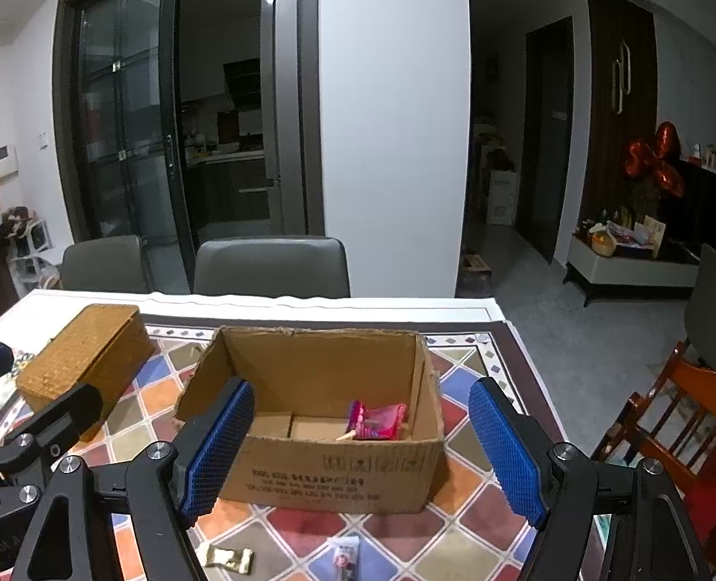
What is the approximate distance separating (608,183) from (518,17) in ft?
6.651

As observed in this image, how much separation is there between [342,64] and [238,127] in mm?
2723

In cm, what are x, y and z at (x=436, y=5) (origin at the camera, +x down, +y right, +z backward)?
(-109.7, 30.0, -95.5)

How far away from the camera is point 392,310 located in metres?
0.684

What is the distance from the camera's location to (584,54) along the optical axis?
5.099 ft

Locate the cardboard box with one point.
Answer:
[326,437]

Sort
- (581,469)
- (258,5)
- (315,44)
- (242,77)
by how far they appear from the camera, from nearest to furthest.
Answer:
(581,469)
(315,44)
(258,5)
(242,77)

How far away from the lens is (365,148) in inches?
50.00

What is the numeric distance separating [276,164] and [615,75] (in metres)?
2.262

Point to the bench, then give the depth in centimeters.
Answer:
(472, 317), 65.1 centimeters

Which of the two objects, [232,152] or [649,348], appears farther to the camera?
[232,152]

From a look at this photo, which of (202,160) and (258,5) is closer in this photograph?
(258,5)

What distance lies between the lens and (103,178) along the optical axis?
4.791 feet

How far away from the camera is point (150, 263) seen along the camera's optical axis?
1719 mm

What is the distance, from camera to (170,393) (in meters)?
0.472

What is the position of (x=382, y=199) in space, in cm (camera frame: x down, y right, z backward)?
(-37.2, 10.1, -137.2)

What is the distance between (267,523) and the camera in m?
0.303

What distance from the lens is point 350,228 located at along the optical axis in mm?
1437

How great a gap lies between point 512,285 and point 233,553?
237.8 cm
